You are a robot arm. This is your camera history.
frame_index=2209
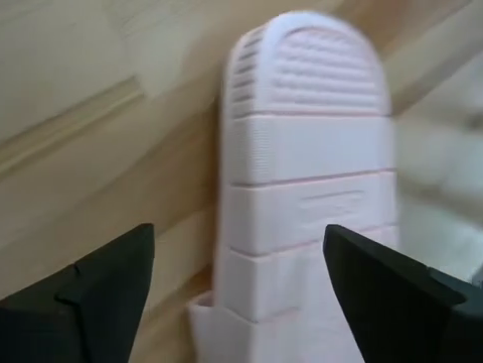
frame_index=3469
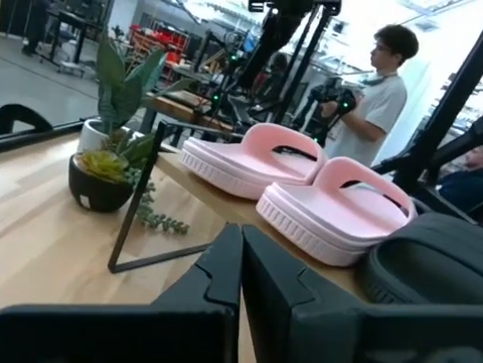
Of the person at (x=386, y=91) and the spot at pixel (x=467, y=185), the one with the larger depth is the spot at pixel (x=467, y=185).
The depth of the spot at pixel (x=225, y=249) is 0.084 m.
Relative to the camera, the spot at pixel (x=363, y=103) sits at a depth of 2.066 m.
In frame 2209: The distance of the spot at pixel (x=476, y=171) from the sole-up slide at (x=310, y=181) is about 0.310 m.
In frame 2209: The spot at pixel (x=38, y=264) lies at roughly 0.126 m from the camera.
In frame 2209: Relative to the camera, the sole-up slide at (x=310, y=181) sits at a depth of 0.136 m.
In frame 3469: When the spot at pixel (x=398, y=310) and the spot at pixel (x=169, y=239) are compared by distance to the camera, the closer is the spot at pixel (x=398, y=310).
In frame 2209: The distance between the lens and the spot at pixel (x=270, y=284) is 0.129 m.
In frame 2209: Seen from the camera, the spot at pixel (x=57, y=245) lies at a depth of 0.129 m.
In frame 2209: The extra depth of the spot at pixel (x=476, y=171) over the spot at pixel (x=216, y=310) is 0.217 m.
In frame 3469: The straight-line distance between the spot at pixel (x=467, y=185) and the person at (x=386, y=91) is 1.564 m.
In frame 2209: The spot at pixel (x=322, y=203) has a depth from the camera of 0.141 m.
